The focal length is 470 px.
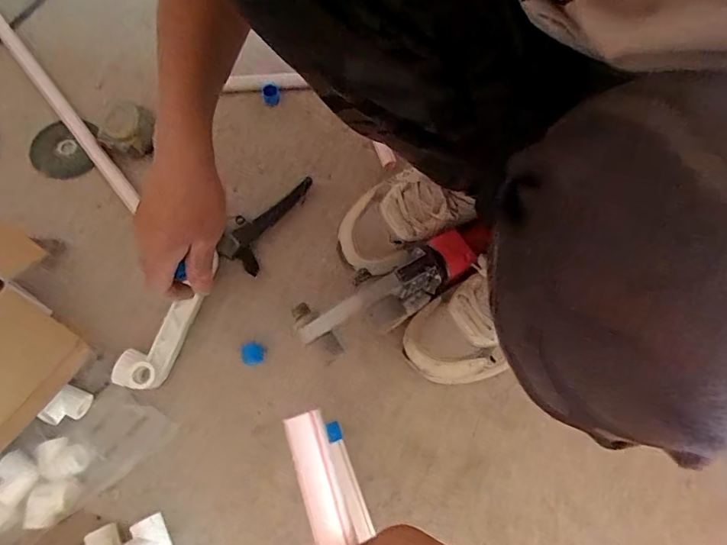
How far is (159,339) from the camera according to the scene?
543 mm

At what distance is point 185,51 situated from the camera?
0.42m

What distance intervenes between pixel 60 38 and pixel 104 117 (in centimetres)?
18.9

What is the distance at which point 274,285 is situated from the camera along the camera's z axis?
60.7 cm

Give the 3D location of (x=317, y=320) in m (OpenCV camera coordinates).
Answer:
(-0.049, 0.050, 0.499)

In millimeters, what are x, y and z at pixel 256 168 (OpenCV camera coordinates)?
(-151, -147, 666)

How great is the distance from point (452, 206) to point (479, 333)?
0.15 metres

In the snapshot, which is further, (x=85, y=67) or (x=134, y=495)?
(x=85, y=67)

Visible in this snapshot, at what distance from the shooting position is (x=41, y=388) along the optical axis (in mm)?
506

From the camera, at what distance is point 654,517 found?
1.737ft

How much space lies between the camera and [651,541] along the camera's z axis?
1.721 feet

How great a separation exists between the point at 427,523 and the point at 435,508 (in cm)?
1.8

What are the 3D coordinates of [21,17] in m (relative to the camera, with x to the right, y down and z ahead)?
(-0.521, -0.388, 0.723)

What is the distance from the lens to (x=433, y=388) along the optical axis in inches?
22.77

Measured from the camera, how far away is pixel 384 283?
51.6 centimetres

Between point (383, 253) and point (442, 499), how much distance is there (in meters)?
0.29

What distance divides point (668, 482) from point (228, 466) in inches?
19.67

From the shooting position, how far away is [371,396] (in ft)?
1.88

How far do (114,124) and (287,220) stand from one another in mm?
259

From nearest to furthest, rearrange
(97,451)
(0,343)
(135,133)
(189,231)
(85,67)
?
(189,231), (0,343), (97,451), (135,133), (85,67)

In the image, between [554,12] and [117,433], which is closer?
[554,12]

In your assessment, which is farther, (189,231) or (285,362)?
(285,362)

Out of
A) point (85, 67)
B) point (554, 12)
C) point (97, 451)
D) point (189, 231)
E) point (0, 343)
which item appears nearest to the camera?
point (554, 12)
